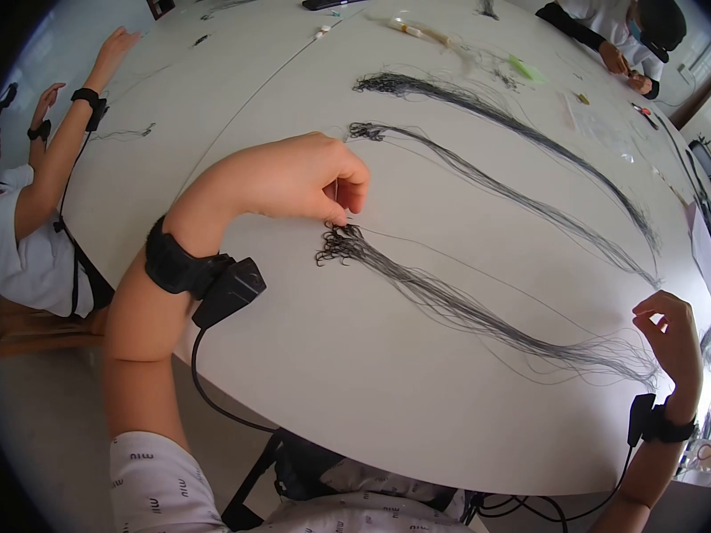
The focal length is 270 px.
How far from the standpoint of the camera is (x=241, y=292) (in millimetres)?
183

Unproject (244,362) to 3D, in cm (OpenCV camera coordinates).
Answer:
(-10.1, 8.6, 21.9)

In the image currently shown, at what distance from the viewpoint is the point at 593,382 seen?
0.193 m

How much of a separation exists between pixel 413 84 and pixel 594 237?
0.304 meters

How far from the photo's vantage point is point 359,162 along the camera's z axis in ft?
0.652

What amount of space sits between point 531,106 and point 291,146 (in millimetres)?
355

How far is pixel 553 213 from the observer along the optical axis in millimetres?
242

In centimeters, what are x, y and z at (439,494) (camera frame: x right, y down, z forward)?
(10.1, 29.9, 24.7)

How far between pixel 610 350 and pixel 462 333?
0.213 m

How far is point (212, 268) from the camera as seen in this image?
0.180m

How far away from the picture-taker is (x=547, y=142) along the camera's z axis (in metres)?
0.267

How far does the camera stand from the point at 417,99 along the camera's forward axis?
288mm

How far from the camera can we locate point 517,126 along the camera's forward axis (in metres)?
0.272

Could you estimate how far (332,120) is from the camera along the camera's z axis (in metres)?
0.279

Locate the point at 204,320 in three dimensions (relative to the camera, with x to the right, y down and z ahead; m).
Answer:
(-0.124, 0.044, 0.195)
